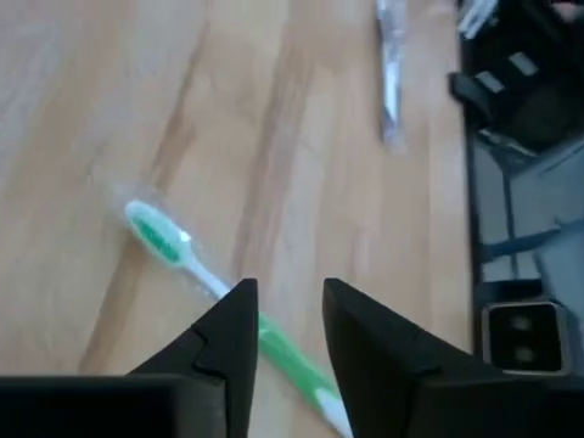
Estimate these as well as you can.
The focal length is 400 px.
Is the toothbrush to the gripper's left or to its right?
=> left
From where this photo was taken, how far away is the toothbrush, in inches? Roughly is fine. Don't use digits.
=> six inches
